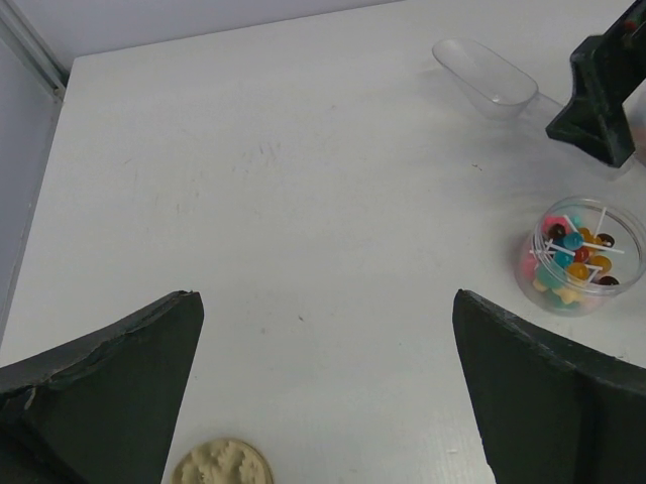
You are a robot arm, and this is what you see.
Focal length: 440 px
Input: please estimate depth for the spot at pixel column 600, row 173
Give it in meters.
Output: 0.430 meters
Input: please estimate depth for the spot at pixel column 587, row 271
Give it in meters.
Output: 0.343 meters
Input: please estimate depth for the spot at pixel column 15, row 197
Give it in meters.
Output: 0.540 meters
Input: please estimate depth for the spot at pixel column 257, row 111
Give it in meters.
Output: 0.538 meters
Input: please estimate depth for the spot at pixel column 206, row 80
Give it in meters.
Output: 0.580 meters
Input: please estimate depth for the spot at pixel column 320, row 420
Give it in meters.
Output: 0.355 meters
